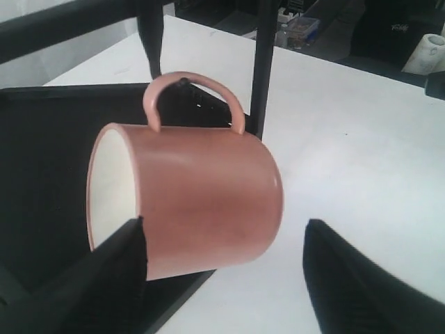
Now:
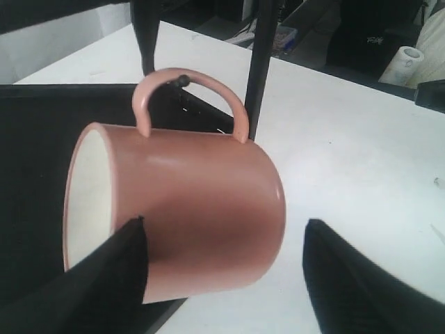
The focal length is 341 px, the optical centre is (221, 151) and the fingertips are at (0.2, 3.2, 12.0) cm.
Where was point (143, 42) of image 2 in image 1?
[149, 51]
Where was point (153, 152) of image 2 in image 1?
[162, 146]
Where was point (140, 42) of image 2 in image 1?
[147, 51]
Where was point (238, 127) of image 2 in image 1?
[235, 121]
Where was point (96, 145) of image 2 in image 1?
[113, 143]
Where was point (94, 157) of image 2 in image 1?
[111, 154]
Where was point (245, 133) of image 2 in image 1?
[242, 126]
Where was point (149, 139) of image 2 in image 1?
[160, 135]
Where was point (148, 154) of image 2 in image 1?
[158, 149]
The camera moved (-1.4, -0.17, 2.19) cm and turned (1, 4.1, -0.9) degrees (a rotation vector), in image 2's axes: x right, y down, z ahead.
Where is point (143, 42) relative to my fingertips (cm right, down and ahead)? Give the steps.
Same point in image 1: (149, 51)
Lens distortion: small
Without the rotation = (149, 51) rotated by (-1, -4.1, 0.9) degrees = (125, 54)
Shift in x = 125 − 143 = -18 px
Pixels from centre = 125 − 221 = -96 px
Depth = (focal length × move right − pixels from centre × move ahead) / shift = (341 × (-1.4) − (-96) × 2.19) / (-18) = (-477.4 − (-210.24)) / (-18) = -267.16 / (-18) = 14.8 cm
Right of the camera = (x − centre x) × depth / focal length = (143 − 221) × 14.8 / 341 = -3.4 cm
Down from the camera = (y − centre y) × depth / focal length = (42 − 151) × 14.8 / 341 = -4.7 cm
Offset = (right, down, depth) − fingertips = (-3.4, -4.7, 14.8) − (0.2, 3.2, 12.0) = (-3.6, -7.9, 2.8) cm
Between the fingers? no
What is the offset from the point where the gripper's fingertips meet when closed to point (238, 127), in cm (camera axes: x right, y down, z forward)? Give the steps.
Same point in image 1: (235, 121)
Lens distortion: small
Without the rotation = (235, 121) rotated by (-1, -4.1, 0.9) degrees = (211, 127)
Shift in x = 211 − 238 = -27 px
Pixels from centre = 211 − 221 = -10 px
Depth = (focal length × move right − pixels from centre × move ahead) / shift = (341 × (-1.4) − (-10) × 2.19) / (-27) = (-477.4 − (-21.9)) / (-27) = -455.5 / (-27) = 16.9 cm
Right of the camera = (x − centre x) × depth / focal length = (238 − 221) × 16.9 / 341 = 0.8 cm
Down from the camera = (y − centre y) × depth / focal length = (127 − 151) × 16.9 / 341 = -1.2 cm
Offset = (right, down, depth) − fingertips = (0.8, -1.2, 16.9) − (0.2, 3.2, 12.0) = (0.6, -4.4, 4.9) cm
Between the fingers? no
